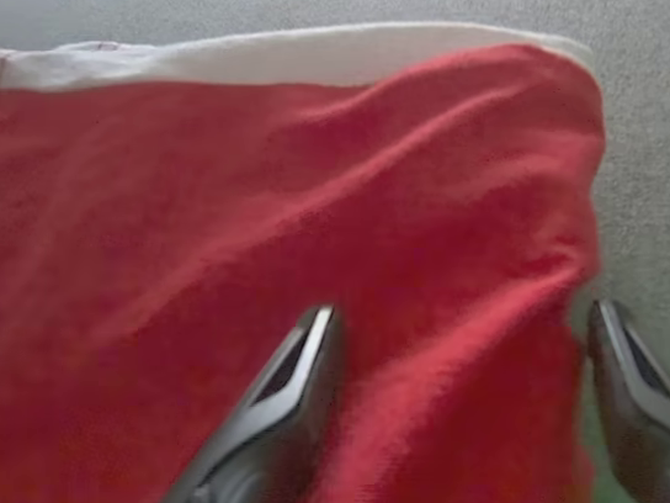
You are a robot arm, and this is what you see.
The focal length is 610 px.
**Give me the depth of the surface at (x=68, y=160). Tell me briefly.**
5.0 inches.

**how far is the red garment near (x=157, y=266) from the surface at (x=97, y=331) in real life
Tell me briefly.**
Best guess: 0.5 inches.

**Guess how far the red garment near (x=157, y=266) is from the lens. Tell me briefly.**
Maybe 4.5 inches.

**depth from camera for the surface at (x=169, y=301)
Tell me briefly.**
4.3 inches or so.

